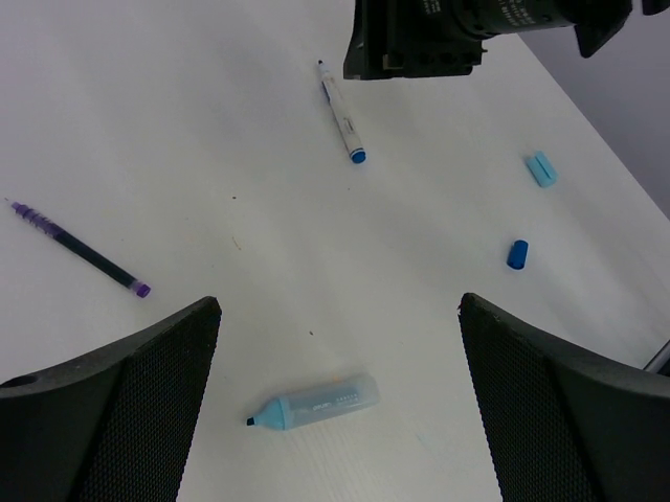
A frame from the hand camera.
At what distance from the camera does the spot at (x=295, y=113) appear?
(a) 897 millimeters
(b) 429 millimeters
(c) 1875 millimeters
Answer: (b) 429 millimeters
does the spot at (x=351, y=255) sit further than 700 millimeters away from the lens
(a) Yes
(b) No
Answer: (b) No
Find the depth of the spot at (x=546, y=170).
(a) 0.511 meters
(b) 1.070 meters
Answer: (a) 0.511 meters
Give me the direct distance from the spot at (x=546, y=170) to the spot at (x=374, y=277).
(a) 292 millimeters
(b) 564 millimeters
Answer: (a) 292 millimeters
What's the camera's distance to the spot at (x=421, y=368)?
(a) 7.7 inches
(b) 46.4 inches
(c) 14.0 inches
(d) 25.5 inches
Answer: (c) 14.0 inches
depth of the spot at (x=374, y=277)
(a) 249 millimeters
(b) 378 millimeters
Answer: (b) 378 millimeters
